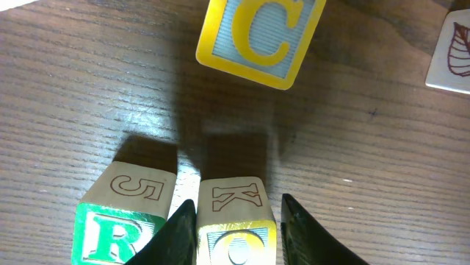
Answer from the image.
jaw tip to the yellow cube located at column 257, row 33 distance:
6.9 centimeters.
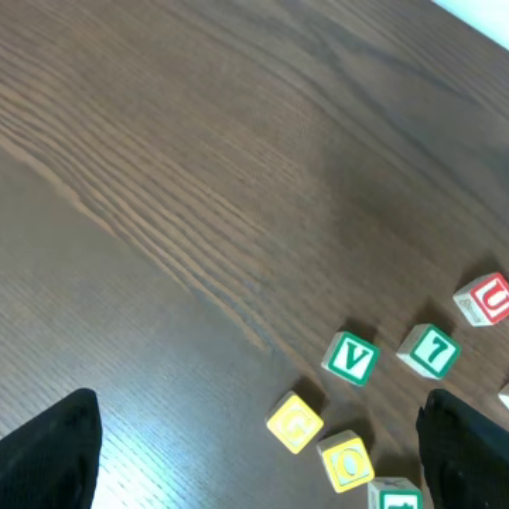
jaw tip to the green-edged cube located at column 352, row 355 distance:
25.3 centimeters.
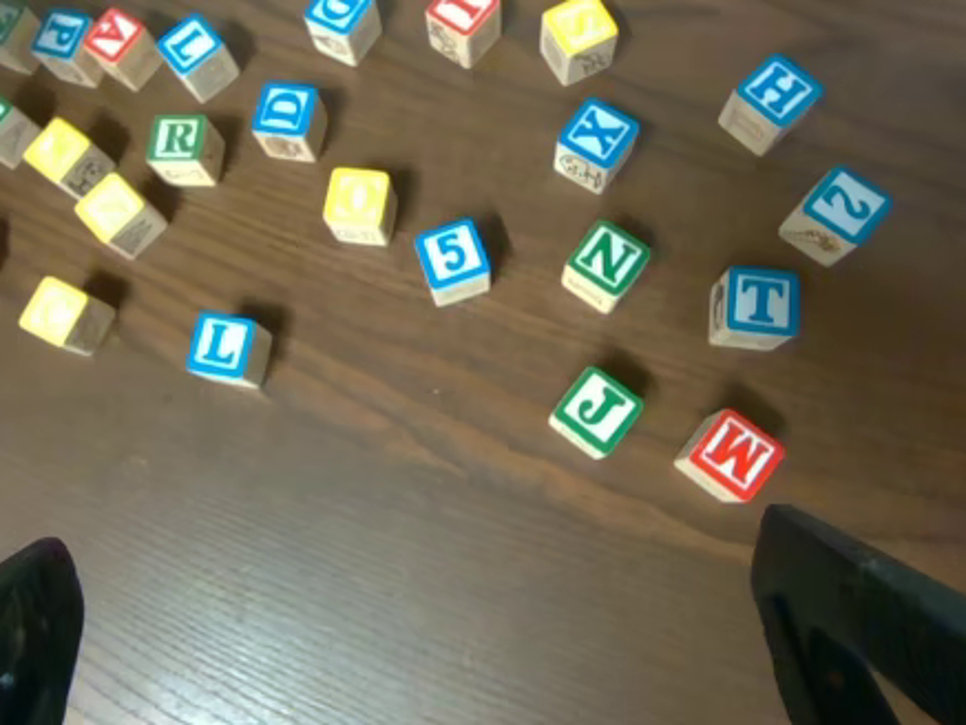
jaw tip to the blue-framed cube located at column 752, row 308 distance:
28.3 centimeters.
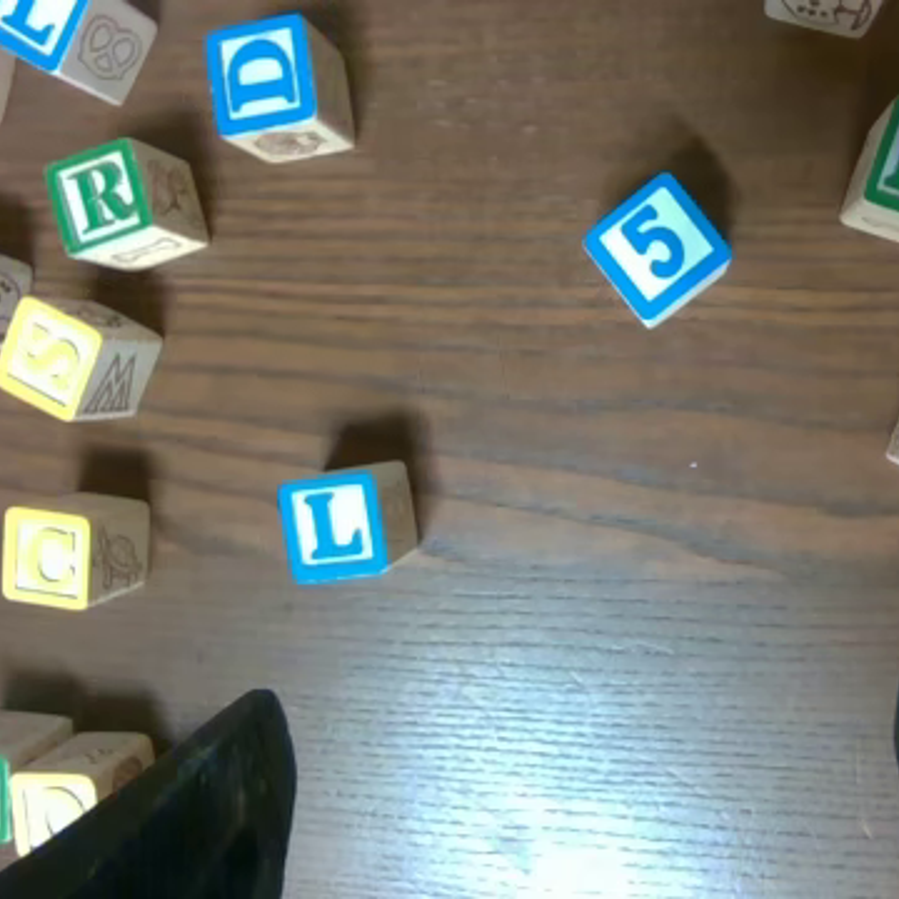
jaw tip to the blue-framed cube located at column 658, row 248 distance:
15.3 centimeters.
